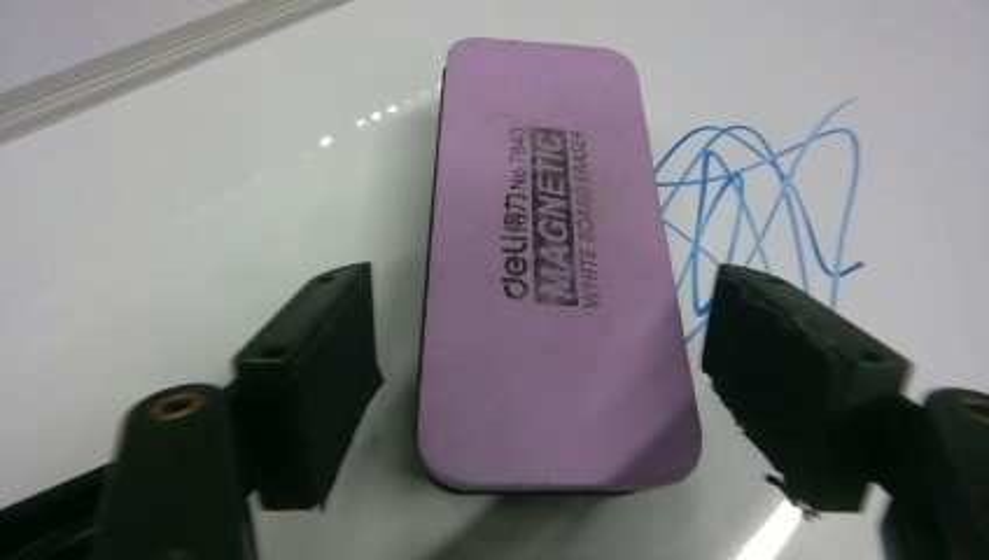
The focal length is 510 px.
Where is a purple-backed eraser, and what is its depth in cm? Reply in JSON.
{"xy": [558, 404], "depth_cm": 8.0}
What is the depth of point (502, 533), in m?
0.105
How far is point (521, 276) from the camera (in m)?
0.090
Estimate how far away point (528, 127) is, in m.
0.106
